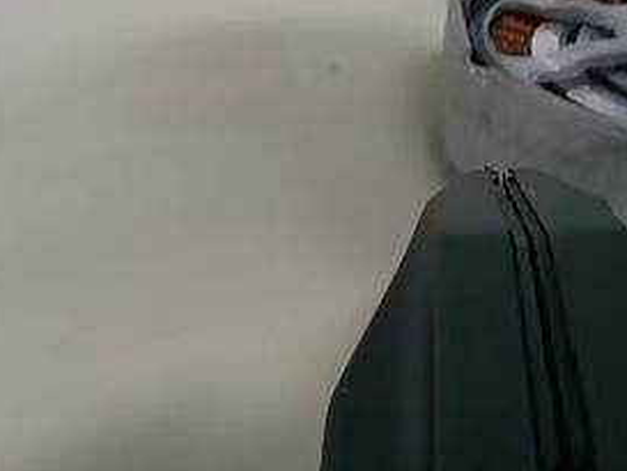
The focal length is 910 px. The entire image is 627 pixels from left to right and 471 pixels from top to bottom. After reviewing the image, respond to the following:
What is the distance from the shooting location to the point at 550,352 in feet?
0.21

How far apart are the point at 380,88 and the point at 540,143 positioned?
6.0 cm

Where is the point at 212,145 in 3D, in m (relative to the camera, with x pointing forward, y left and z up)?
(0.167, 0.018, 0.017)

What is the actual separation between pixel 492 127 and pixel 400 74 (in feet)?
0.18

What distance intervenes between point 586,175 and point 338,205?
44 millimetres

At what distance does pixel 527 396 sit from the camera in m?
0.06

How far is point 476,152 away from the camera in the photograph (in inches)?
5.88

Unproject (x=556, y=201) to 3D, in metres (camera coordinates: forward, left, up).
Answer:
(0.083, -0.023, 0.003)

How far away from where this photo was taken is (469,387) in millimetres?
62

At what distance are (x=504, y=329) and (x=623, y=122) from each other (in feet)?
0.26

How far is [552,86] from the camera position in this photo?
147 mm

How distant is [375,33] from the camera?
208 mm

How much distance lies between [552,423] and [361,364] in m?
0.02

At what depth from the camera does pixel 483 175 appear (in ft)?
0.31

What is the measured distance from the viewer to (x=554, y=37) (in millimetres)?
159

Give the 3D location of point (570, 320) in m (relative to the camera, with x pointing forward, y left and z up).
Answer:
(0.066, -0.019, -0.006)

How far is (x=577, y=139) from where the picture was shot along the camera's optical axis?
0.13 meters
